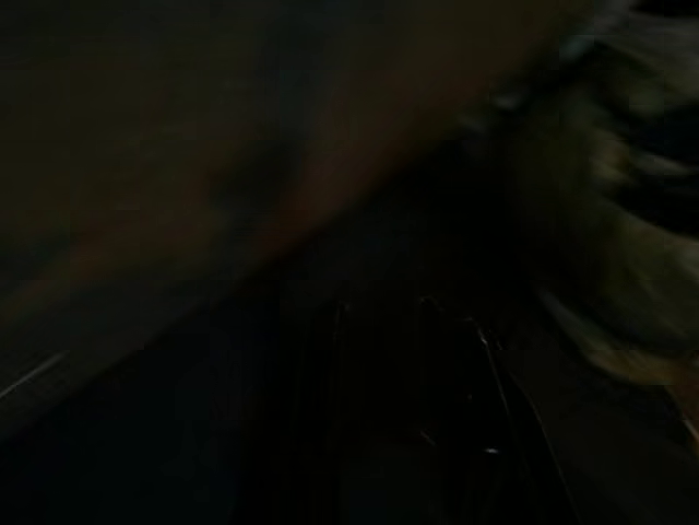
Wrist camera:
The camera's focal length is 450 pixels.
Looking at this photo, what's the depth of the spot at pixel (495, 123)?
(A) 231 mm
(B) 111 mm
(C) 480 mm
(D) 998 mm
D
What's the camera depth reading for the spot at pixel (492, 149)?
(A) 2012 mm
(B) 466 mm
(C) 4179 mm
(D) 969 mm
D
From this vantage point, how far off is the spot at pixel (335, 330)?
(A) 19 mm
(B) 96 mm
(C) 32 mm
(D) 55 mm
B
